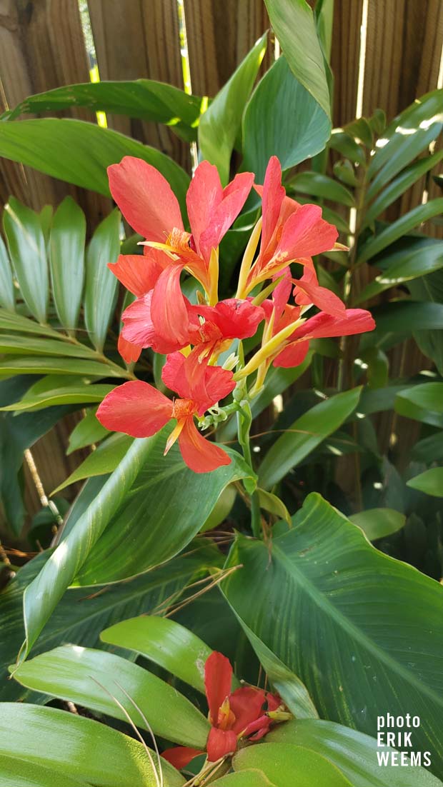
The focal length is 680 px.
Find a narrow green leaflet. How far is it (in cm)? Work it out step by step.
Pixel: (115, 678)
Opposite edges: (23, 662), (208, 726)
Apparent span = √((208 - 23)² + (726 - 662)²) = 196 px
Real span ≈ 15.7 cm
Distance from the camera = focal length × real span / apparent span = 680 × 15.7 / 196 = 54.5 cm
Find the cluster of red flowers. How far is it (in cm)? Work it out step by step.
Pixel: (212, 315)
Opposite edges: (168, 449), (274, 156)
Apparent span = √((274 - 168)² + (449 - 156)²) = 312 px
Real span ≈ 23.5 cm
Distance from the camera = focal length × real span / apparent span = 680 × 23.5 / 312 = 51.2 cm
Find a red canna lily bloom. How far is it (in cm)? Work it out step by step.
Pixel: (160, 409)
Opposite edges: (100, 404), (226, 395)
Apparent span = √((226 - 100)² + (404 - 395)²) = 126 px
Real span ≈ 9.1 cm
Distance from the camera = focal length × real span / apparent span = 680 × 9.1 / 126 = 49.1 cm
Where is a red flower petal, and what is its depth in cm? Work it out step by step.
Pixel: (145, 198)
Opposite edges: (119, 163), (168, 233)
Apparent span = √((168 - 119)² + (233 - 163)²) = 85 px
Real span ≈ 6.6 cm
Distance from the camera = focal length × real span / apparent span = 680 × 6.6 / 85 = 52.8 cm
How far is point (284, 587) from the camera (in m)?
0.668
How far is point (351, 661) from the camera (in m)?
0.588
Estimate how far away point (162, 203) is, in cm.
53.0
